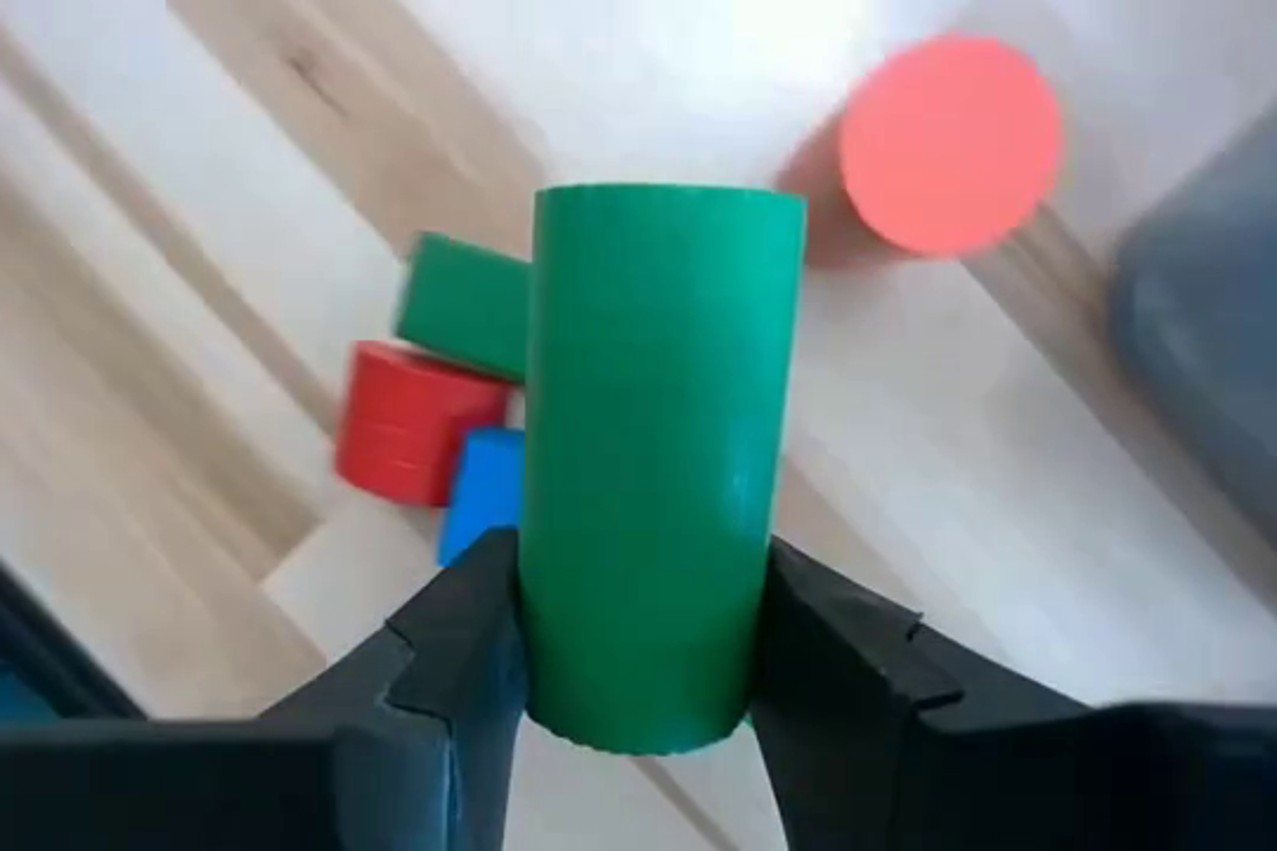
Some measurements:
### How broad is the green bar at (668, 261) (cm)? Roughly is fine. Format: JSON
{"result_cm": 3}

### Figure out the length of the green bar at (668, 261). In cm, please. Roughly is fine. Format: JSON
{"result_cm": 6}

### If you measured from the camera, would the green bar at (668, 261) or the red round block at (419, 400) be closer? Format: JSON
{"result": "green bar"}

